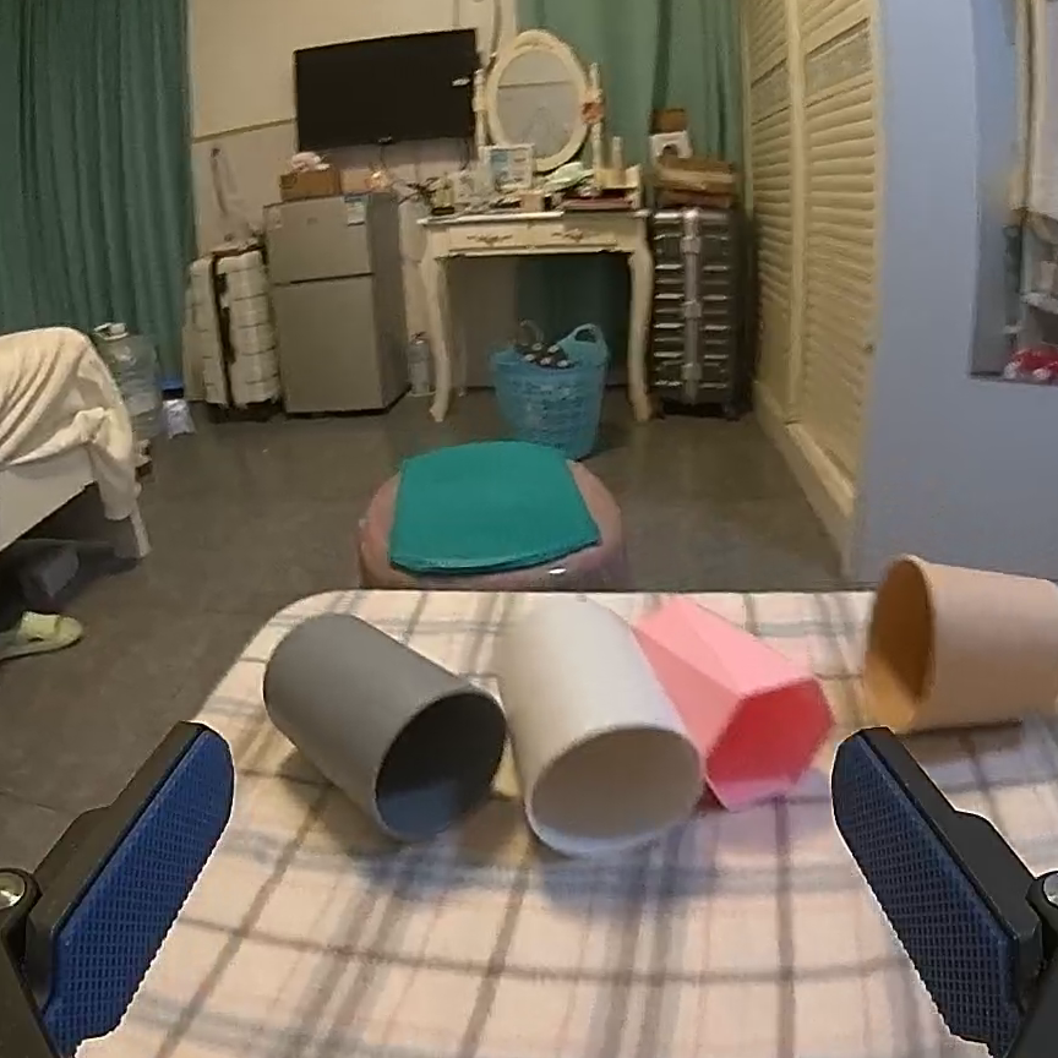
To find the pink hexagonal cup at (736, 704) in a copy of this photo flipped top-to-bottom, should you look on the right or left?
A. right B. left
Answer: A.
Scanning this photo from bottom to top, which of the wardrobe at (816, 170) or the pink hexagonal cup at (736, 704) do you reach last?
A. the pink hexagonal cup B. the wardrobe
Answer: B.
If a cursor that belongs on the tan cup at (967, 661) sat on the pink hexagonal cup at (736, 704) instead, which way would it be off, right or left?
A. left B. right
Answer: A.
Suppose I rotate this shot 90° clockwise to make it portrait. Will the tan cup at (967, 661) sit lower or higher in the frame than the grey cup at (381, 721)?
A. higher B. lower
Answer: B.
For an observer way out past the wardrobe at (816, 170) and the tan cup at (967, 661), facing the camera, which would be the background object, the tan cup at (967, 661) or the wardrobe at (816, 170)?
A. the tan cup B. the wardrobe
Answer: A.
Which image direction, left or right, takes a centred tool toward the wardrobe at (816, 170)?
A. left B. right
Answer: B.
